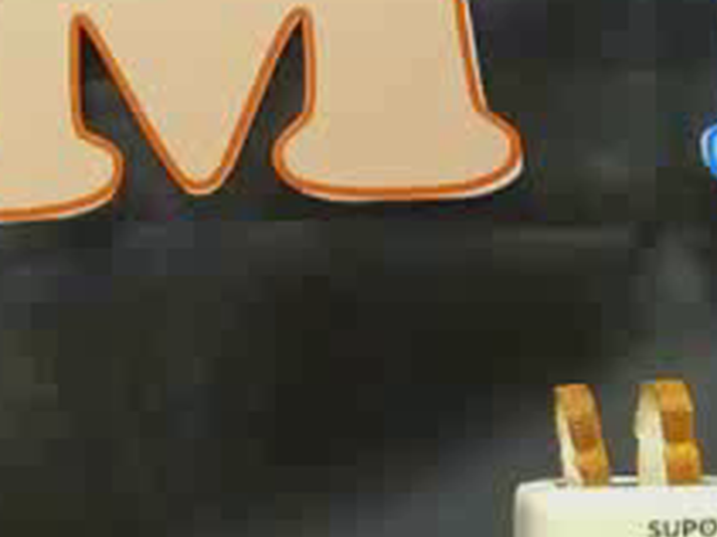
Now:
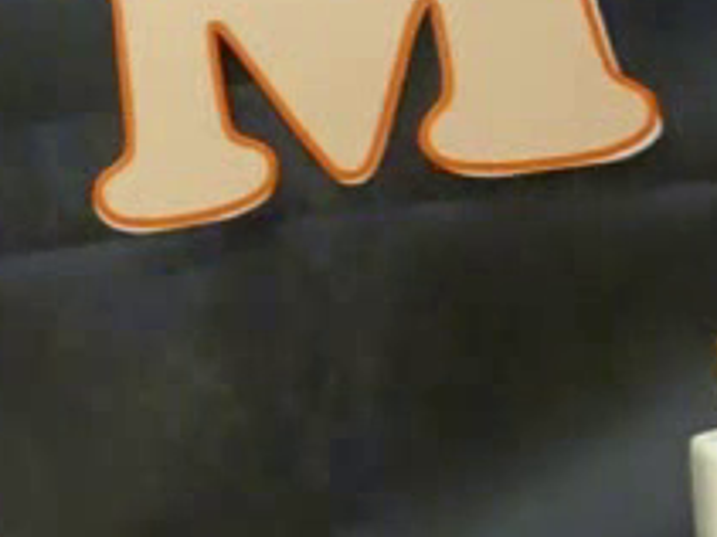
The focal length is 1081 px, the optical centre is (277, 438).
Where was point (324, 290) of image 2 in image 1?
[158, 301]
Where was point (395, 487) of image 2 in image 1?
[202, 510]
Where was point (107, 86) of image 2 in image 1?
out of view
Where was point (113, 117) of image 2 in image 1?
out of view
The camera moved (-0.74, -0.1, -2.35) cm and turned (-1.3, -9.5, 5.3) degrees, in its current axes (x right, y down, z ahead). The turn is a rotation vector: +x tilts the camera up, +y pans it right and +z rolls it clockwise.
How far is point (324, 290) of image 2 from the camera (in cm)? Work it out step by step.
Match in image 1: (158, 301)
Lens distortion: too large to triangulate
Depth by eye ≈ 68.3 cm
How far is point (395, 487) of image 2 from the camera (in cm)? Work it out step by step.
Match in image 1: (202, 510)
Lens distortion: too large to triangulate
Depth by eye ≈ 68.6 cm
